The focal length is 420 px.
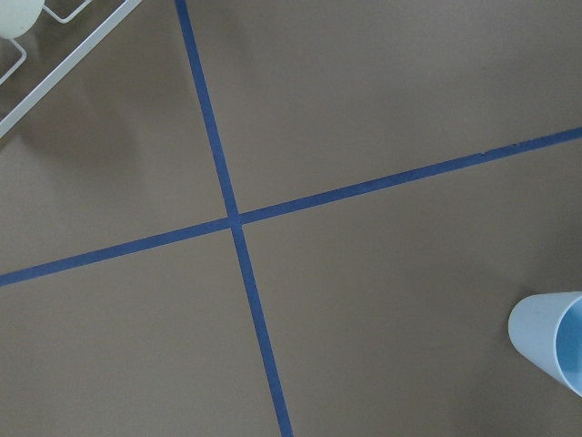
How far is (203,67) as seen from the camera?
0.392 metres

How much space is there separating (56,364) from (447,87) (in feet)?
1.413

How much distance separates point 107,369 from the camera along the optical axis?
370mm

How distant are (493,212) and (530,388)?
15.7 cm

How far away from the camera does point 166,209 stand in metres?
0.381

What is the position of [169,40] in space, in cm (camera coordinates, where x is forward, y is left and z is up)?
(39.4, 11.4, 16.8)

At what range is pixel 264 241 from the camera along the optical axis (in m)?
0.379

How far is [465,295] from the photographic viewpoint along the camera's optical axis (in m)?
0.375

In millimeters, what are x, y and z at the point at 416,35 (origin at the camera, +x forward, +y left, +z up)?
(395, -117, 174)

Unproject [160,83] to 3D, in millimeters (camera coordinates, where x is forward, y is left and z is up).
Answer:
(391, 121, 127)

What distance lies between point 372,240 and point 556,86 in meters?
0.226

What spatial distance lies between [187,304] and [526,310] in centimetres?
28.5

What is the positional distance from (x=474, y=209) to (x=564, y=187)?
8.6 cm

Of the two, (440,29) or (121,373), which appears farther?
(440,29)

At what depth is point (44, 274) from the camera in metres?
0.376

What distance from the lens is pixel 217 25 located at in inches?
15.57

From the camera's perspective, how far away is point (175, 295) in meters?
0.375

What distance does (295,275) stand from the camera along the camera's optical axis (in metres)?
0.377

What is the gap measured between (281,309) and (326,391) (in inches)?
3.20
